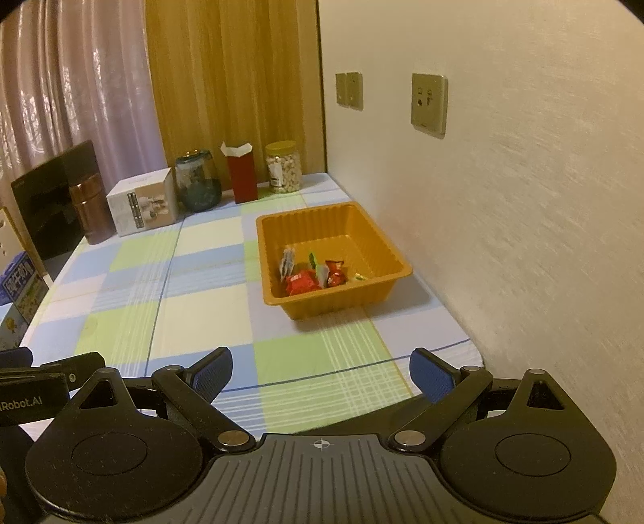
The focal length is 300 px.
Looking through the camera, pixel x=391, y=279 is about 41.3 cm away.
The distance between the camera and pixel x=234, y=39 comes out to 63.9 cm.
From where the picture was taken, pixel x=384, y=194 is about 59.6 cm away.
Pixel x=340, y=221 lies at roughly 62.6 cm from the camera.
As the crow flies, pixel x=384, y=194 to pixel x=391, y=279 is 25.5 cm.
Pixel x=359, y=238 has a depth from the camera of 59.5 cm.
Relative to the camera, pixel x=444, y=299 sits at a depth of 45.8 cm.
